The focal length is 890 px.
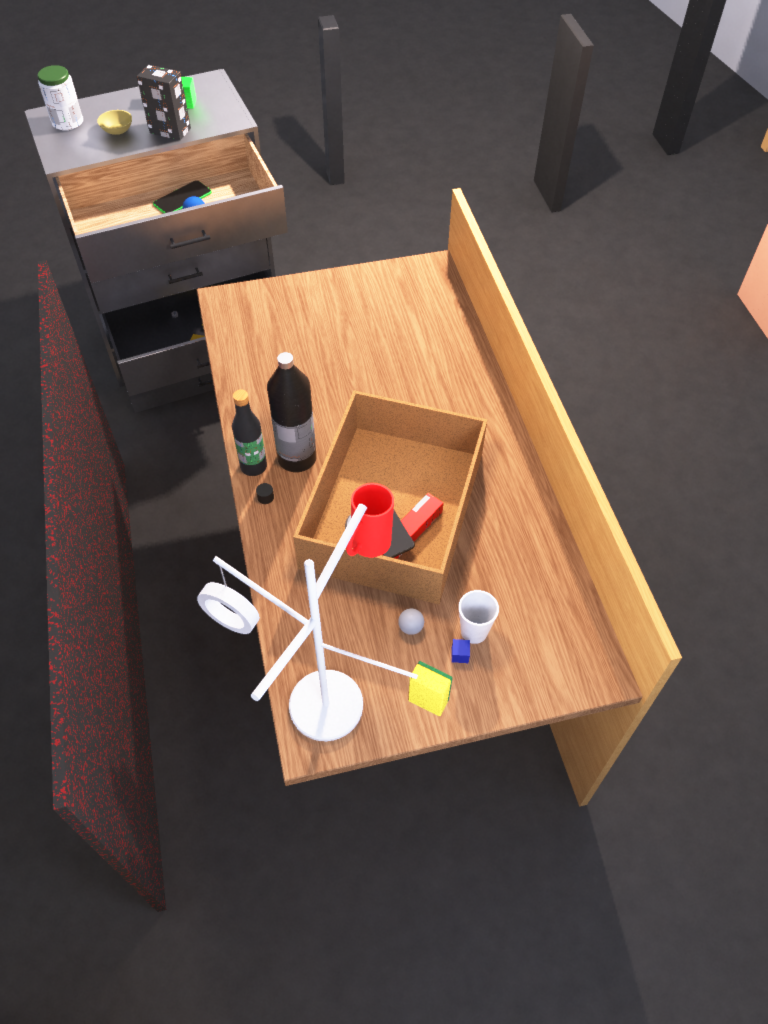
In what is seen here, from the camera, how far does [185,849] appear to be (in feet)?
7.015

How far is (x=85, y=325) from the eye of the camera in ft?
10.376

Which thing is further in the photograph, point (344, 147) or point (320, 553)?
point (344, 147)

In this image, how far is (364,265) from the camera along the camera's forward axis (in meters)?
2.360

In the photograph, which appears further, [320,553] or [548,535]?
[548,535]

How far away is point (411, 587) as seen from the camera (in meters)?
1.752

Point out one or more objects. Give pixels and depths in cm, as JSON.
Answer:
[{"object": "bottle", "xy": [292, 416], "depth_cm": 181.0}, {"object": "block", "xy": [460, 651], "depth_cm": 168.1}]

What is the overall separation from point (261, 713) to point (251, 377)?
879 mm

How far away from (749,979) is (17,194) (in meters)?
3.652

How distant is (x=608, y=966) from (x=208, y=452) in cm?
182.2

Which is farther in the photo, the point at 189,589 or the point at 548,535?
the point at 189,589

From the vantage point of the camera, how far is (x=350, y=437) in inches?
78.33

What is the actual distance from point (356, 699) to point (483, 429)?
0.631 meters

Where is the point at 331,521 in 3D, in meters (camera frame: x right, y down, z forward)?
(-0.112, 0.020, 1.886)

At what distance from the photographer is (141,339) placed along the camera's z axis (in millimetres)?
2877

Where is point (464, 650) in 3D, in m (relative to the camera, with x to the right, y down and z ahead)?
(0.153, 0.263, 1.682)

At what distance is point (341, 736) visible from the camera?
161.0 centimetres

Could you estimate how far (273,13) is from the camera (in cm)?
443.9
